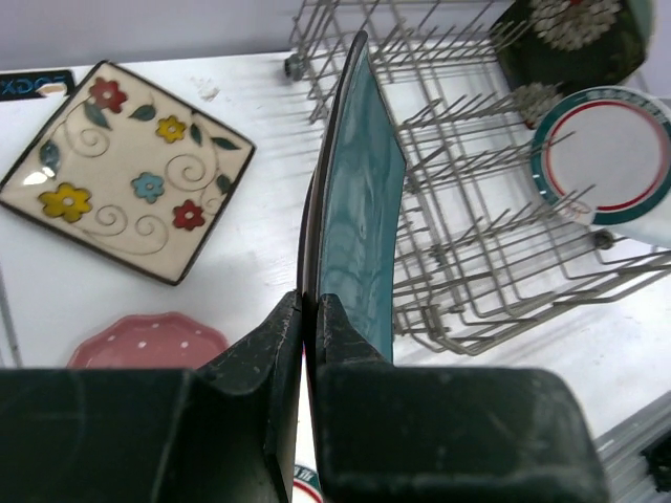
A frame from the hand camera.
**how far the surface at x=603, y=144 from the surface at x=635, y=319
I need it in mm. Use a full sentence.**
Going straight from the surface at x=603, y=144 to the surface at x=635, y=319 covers 344 millimetres.

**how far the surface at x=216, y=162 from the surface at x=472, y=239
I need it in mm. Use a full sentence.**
Going straight from the surface at x=216, y=162 to the surface at x=472, y=239 covers 380 millimetres.

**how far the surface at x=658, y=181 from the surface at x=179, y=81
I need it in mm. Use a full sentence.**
Going straight from the surface at x=658, y=181 to the surface at x=179, y=81 covers 655 millimetres.

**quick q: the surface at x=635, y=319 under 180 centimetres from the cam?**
yes

